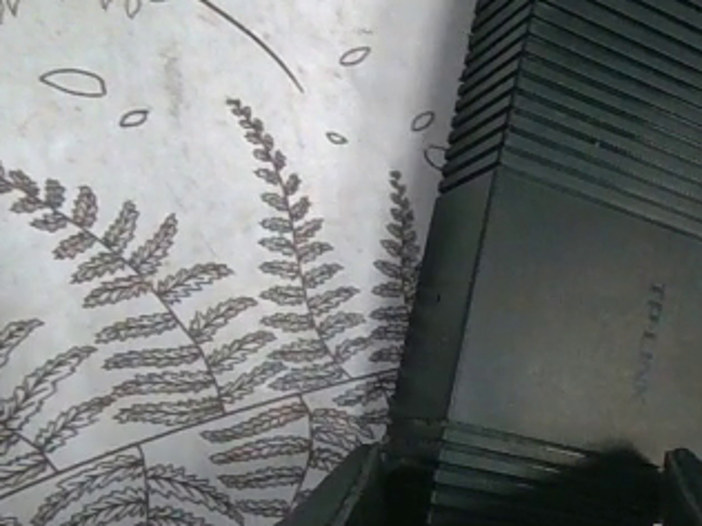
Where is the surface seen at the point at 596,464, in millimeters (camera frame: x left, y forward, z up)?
(-37, 139, -30)

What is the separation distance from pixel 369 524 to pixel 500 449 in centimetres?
2.5

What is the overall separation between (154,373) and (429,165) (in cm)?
5.7

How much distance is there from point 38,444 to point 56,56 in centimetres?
5.7

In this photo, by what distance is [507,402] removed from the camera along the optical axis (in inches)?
5.36

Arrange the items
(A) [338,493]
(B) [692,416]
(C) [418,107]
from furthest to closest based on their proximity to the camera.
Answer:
(C) [418,107], (B) [692,416], (A) [338,493]

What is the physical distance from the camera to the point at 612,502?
0.139 metres

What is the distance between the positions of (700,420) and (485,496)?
0.128ft

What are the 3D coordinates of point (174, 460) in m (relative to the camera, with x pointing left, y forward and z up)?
(0.026, 0.150, -0.030)

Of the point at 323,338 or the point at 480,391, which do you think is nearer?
the point at 480,391

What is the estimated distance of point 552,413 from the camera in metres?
0.138

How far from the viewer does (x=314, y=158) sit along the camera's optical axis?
6.41 inches

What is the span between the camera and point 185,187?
15.6 centimetres

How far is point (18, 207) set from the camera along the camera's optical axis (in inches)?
5.89

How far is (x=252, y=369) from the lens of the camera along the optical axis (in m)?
0.155

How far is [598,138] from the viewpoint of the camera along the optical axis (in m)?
0.143

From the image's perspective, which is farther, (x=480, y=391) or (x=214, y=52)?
(x=214, y=52)

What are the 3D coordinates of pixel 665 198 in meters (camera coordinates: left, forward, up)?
(-0.049, 0.144, 0.010)

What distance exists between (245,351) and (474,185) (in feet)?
0.145

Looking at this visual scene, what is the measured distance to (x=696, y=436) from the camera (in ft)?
0.473

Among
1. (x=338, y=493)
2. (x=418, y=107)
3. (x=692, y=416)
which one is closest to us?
(x=338, y=493)

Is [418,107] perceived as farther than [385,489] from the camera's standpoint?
Yes
